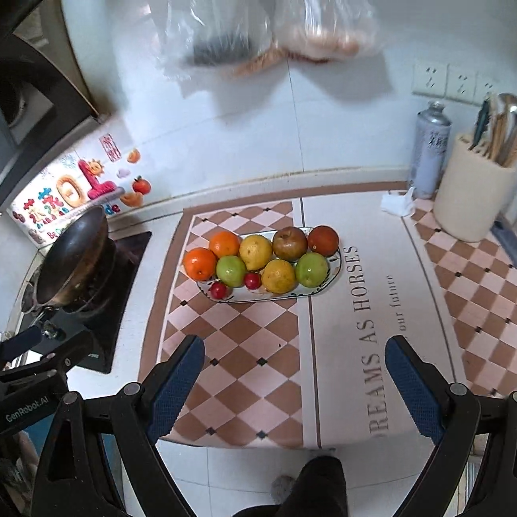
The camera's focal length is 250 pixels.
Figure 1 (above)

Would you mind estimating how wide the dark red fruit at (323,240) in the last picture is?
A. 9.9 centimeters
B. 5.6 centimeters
B.
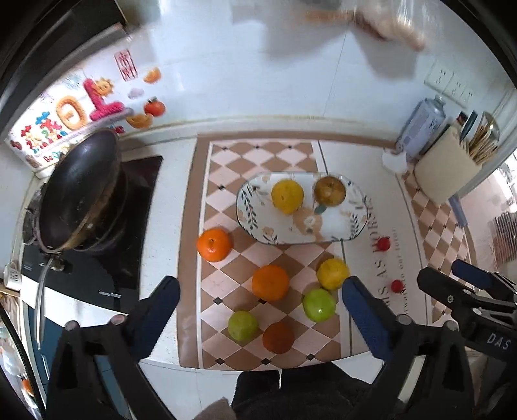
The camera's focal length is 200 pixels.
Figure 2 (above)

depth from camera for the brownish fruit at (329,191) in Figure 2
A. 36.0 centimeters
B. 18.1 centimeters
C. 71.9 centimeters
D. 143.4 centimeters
A.
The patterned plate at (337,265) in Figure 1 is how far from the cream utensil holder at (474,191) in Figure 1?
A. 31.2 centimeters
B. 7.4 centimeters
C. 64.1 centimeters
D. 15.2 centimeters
A.
